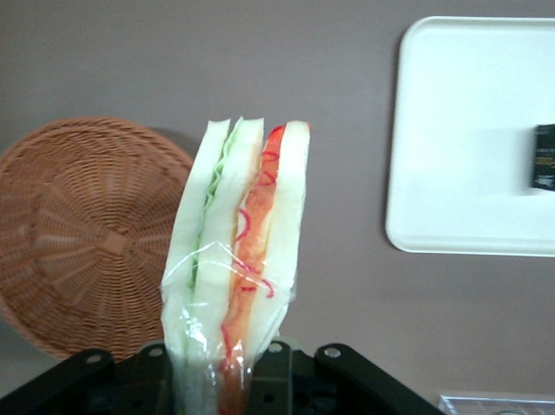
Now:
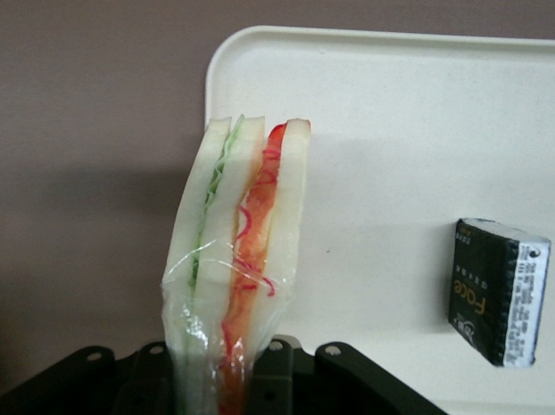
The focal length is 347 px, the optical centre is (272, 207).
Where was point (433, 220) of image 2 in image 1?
[523, 126]
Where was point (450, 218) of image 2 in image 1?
[533, 125]
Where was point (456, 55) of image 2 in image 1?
[539, 29]
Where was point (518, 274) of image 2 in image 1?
out of view
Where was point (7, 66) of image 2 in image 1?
[282, 45]
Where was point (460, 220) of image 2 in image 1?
[539, 125]
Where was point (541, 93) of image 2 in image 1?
out of view
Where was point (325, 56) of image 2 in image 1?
[463, 33]
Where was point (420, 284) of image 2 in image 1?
[515, 165]
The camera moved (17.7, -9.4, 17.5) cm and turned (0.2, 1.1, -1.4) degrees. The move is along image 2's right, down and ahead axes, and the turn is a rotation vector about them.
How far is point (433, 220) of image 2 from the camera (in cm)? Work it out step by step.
Same point in image 1: (523, 126)
Lens distortion: small
Without the rotation = (523, 126) rotated by (-0.2, -1.1, 1.4) degrees = (515, 134)
Disparity in y = 134 − 220 = -86 px
Pixels from centre = 134 − 207 = -73 px
Depth = (focal length × move down − pixels from centre × move ahead) ÷ disparity = (347 × (-9.4) − (-73) × 17.5) ÷ (-86) = (-3261.8 − (-1277.5)) ÷ (-86) = -1984.3 ÷ (-86) = 23.1 cm
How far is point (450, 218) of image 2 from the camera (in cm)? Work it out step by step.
Same point in image 1: (533, 125)
Lens distortion: small
Without the rotation = (533, 125) rotated by (-0.2, -1.1, 1.4) degrees = (524, 134)
Disparity in y = 134 − 218 = -84 px
Pixels from centre = 134 − 207 = -73 px
Depth = (focal length × move down − pixels from centre × move ahead) ÷ disparity = (347 × (-9.4) − (-73) × 17.5) ÷ (-84) = (-3261.8 − (-1277.5)) ÷ (-84) = -1984.3 ÷ (-84) = 23.6 cm
